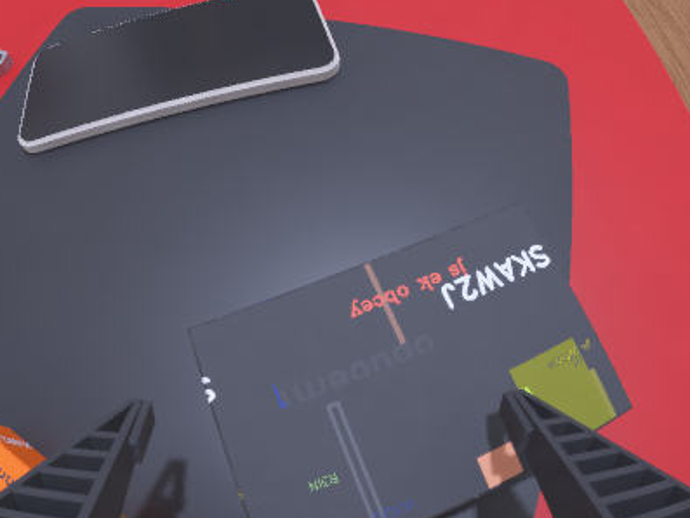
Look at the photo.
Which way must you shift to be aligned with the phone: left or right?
left

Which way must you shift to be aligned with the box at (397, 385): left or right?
right

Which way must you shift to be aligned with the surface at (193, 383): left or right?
left

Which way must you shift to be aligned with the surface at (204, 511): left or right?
left

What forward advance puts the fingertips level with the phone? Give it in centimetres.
15

